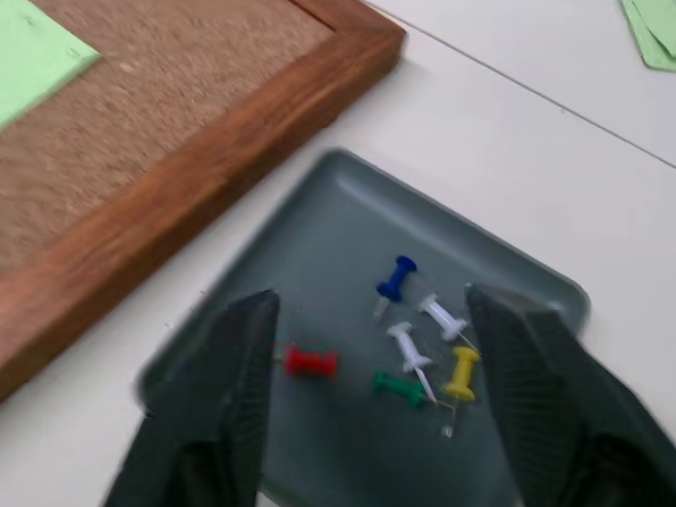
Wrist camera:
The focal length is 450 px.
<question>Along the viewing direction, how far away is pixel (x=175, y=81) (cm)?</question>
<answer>14.3 centimetres</answer>
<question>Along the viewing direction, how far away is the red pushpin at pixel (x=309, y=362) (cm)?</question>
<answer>12.2 centimetres</answer>
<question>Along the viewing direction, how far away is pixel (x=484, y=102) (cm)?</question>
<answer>17.7 centimetres</answer>
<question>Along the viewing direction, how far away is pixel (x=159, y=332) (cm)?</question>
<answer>12.0 centimetres</answer>
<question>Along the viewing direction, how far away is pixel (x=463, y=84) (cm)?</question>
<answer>17.9 centimetres</answer>
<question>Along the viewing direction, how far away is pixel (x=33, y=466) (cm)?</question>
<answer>10.3 centimetres</answer>
